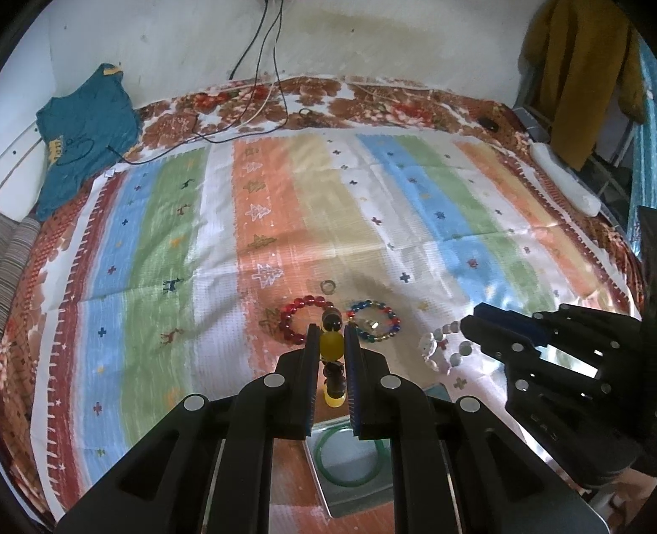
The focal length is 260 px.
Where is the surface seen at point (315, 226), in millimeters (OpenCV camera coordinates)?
(-20, -64, 405)

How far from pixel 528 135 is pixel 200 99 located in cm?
133.9

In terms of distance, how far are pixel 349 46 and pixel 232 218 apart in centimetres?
81.1

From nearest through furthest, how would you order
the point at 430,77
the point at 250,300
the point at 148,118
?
the point at 250,300
the point at 148,118
the point at 430,77

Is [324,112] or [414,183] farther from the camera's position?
[324,112]

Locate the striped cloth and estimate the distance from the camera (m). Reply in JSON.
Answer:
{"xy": [285, 202], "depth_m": 0.433}

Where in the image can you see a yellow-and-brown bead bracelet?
(332, 344)

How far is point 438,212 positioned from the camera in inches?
18.14

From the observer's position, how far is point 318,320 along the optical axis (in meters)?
0.314

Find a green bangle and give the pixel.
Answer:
[351, 457]

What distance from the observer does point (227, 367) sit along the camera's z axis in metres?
0.255

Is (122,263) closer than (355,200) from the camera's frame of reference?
Yes

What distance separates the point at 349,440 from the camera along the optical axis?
22.3cm

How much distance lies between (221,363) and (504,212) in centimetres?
63.6

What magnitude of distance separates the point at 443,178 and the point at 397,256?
301 mm

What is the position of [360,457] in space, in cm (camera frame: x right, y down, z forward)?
(3.2, 19.5, 21.2)

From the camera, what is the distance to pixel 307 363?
0.088 metres

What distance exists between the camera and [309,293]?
33.5cm

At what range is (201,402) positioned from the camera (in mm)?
63

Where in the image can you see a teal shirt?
(85, 130)

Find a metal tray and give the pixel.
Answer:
[348, 493]

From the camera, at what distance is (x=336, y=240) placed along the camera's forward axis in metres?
0.389
